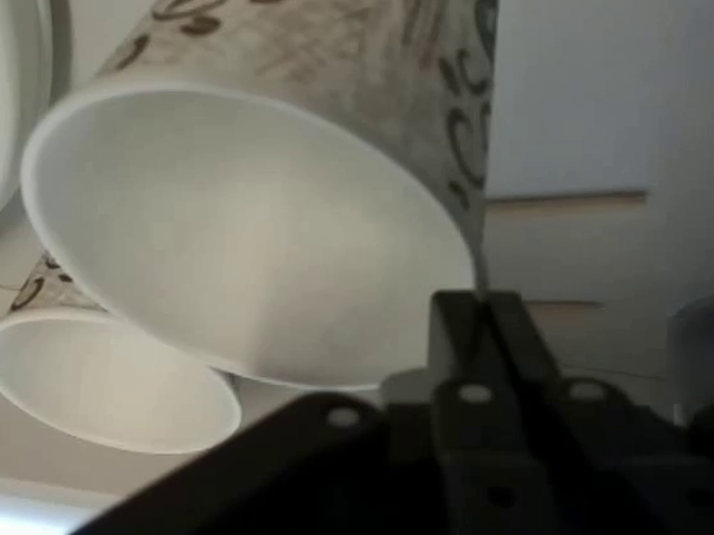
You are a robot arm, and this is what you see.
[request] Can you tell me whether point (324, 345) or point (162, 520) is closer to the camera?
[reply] Point (162, 520) is closer.
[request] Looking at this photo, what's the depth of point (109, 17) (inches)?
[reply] That's 12.8 inches.
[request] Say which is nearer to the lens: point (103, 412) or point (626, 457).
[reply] I'd say point (626, 457).
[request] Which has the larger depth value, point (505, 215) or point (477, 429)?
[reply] I think point (505, 215).
